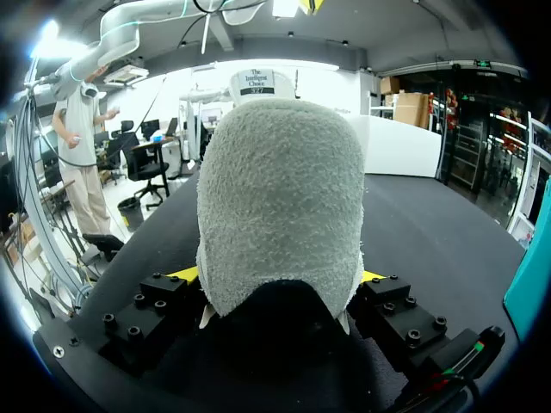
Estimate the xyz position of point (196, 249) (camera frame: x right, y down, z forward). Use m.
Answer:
(-0.078, 0.045, 0.163)

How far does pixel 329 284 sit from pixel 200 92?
1.964 m

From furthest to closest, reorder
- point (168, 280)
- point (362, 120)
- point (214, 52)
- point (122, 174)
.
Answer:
point (214, 52)
point (122, 174)
point (362, 120)
point (168, 280)

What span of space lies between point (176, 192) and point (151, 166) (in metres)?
2.162

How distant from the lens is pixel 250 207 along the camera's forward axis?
0.058 metres

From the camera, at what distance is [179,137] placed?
1.977 meters

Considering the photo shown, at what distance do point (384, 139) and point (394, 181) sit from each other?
0.105 meters

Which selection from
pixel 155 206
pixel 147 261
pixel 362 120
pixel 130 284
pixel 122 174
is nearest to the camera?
pixel 130 284

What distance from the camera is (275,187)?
0.057m

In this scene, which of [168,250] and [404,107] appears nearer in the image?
[168,250]

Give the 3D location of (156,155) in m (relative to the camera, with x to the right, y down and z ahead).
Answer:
(-1.478, -0.588, 1.829)

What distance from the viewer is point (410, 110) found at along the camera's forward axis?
7.513 ft

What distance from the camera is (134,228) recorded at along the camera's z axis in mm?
1365

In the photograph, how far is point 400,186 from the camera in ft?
1.105

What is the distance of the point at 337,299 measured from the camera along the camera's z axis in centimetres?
6.4

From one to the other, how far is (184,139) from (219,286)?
240.3 cm

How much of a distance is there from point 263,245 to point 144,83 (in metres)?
5.893

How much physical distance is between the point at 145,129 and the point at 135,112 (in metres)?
1.098

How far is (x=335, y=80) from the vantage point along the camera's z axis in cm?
382.6

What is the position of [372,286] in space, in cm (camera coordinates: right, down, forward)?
(4.5, 3.9, 7.0)

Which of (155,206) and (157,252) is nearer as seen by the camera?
(157,252)

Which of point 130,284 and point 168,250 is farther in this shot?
point 168,250

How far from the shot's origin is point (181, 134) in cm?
199.4
